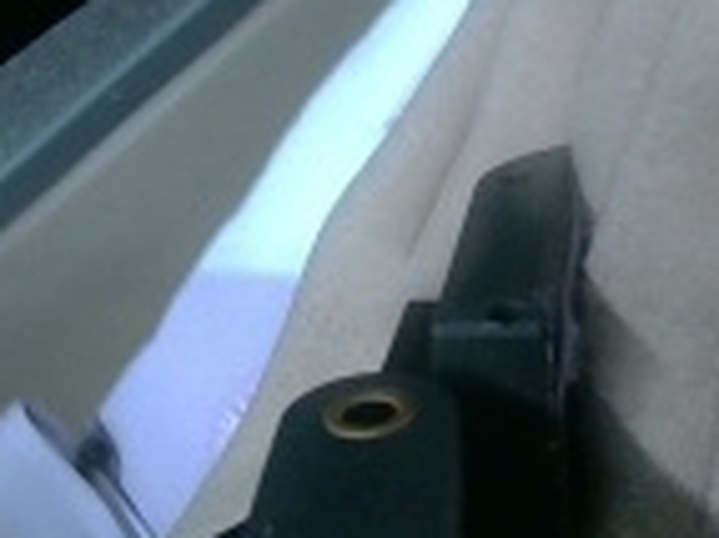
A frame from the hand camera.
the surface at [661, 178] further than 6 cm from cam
yes
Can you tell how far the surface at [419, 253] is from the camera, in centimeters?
about 12 cm
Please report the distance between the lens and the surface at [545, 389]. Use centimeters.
about 7 cm
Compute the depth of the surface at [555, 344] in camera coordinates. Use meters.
about 0.08 m
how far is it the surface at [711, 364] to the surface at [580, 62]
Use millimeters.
about 37 mm
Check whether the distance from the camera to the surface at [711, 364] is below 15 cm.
yes
